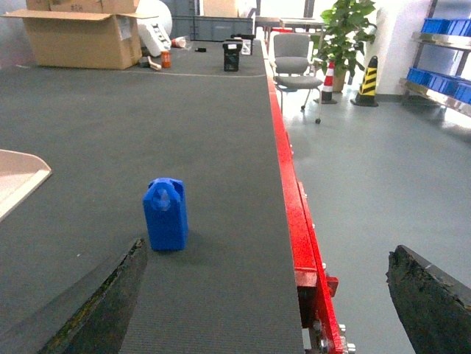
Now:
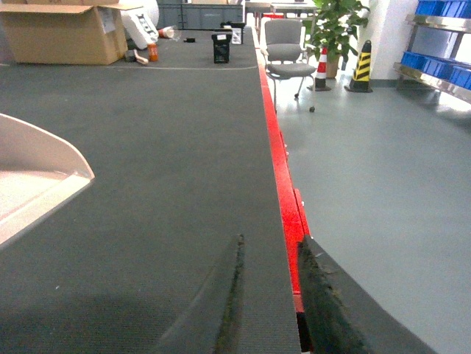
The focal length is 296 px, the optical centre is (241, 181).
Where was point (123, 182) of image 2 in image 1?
[137, 171]
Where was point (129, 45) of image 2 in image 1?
[143, 52]
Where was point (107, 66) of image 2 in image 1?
[122, 70]
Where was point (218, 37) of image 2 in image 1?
[229, 46]
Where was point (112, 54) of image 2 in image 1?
[128, 60]
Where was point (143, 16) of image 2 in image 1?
[157, 26]
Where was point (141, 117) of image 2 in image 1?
[154, 116]
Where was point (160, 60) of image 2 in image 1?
[172, 66]
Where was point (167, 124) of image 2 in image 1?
[179, 123]
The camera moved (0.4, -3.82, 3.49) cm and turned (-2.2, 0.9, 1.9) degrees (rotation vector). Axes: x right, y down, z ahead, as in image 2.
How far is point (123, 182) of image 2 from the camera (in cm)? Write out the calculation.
Same point in image 1: (137, 171)
Lens distortion: small
With the camera's turn undone = (137, 171) rotated by (2.2, -0.9, -1.9) degrees = (131, 163)
Parallax in y = 163 - 182 = -19 px
Pixels from centre = 163 - 181 = -18 px
Depth = (focal length · move down - pixels from centre · move ahead) / parallax = (296 · (-3.82) - (-18) · 3.49) / (-19) = (-1130.72 - (-62.82)) / (-19) = -1067.9 / (-19) = 56.2 cm
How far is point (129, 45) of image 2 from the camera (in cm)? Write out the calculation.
Same point in image 1: (143, 52)
Lens distortion: small
With the camera's turn undone = (143, 52) rotated by (2.2, -0.9, -1.9) degrees = (132, 41)
Parallax in y = 41 - 45 = -4 px, too small to triangulate
Depth by eye ≈ 185.1 cm
